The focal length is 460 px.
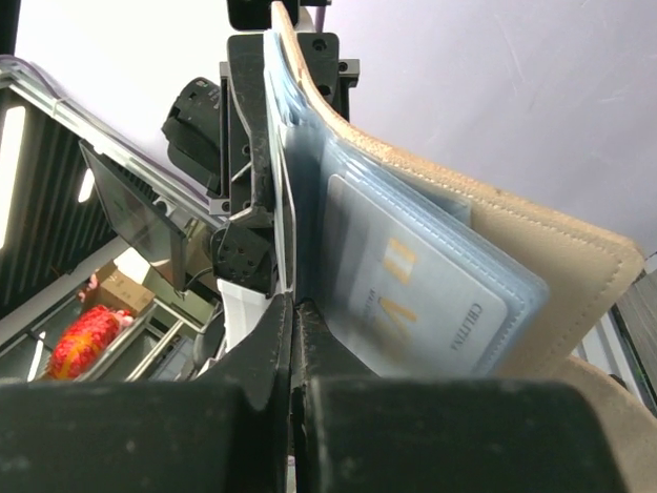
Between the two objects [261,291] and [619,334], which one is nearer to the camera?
[261,291]

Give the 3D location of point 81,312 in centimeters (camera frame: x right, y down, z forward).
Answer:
(-229.7, 61.6, 406.6)

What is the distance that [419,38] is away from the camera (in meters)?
0.567

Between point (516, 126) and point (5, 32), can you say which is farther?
point (5, 32)

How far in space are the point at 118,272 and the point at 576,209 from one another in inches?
165.83

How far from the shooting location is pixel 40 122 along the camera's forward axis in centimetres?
281.5

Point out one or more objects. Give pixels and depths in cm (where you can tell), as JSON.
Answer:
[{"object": "tan cover", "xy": [554, 258], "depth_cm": 9.4}, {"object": "pale credit card", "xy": [408, 299]}, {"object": "thin clear inner sleeve", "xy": [289, 177]}]

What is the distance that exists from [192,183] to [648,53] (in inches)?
25.15

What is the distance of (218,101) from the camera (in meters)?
0.318

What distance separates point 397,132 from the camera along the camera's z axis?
633mm

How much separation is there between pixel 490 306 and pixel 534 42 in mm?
554

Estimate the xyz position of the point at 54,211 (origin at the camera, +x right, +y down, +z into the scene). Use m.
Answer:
(-2.251, -0.285, 3.580)

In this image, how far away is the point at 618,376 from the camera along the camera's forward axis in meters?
0.485

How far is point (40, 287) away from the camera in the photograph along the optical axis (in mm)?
4066

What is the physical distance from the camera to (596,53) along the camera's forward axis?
0.533 m

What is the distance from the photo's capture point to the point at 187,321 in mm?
4230

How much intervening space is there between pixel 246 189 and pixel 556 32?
478 mm

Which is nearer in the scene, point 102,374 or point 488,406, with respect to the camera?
point 488,406
